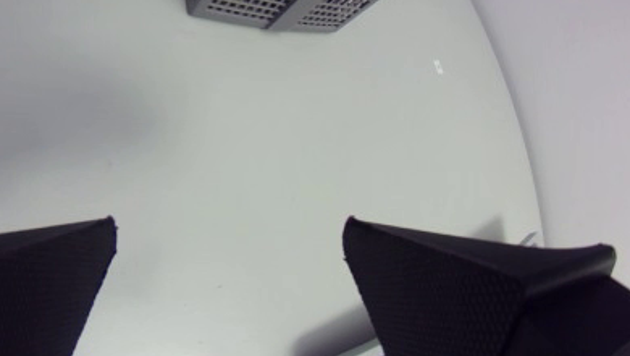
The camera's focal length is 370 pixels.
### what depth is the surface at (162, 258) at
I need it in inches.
Roughly 7.7 inches.

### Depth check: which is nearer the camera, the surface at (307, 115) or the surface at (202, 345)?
The surface at (202, 345).

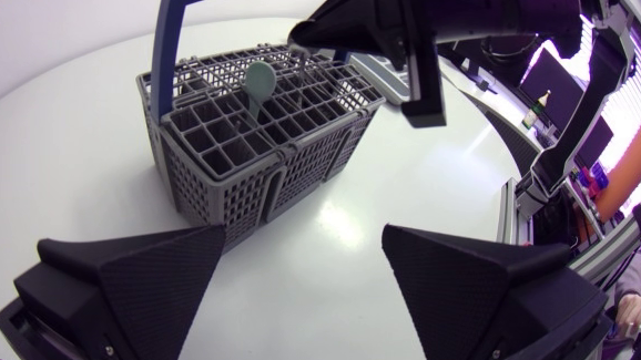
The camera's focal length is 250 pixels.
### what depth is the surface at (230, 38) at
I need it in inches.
Roughly 20.7 inches.

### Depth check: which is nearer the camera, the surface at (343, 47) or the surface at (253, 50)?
The surface at (343, 47).

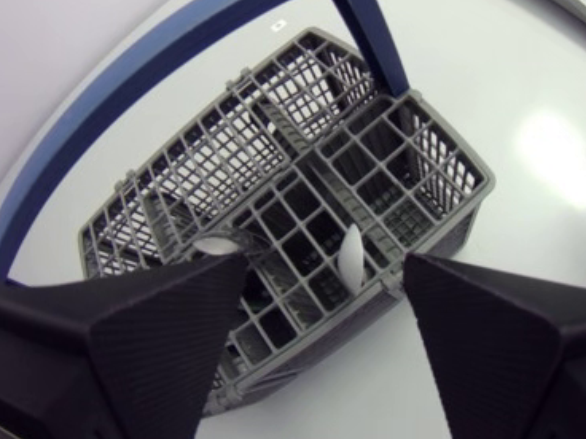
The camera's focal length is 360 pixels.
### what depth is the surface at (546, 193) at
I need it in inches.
Roughly 8.9 inches.

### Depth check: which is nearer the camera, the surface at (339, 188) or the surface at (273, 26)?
The surface at (339, 188).

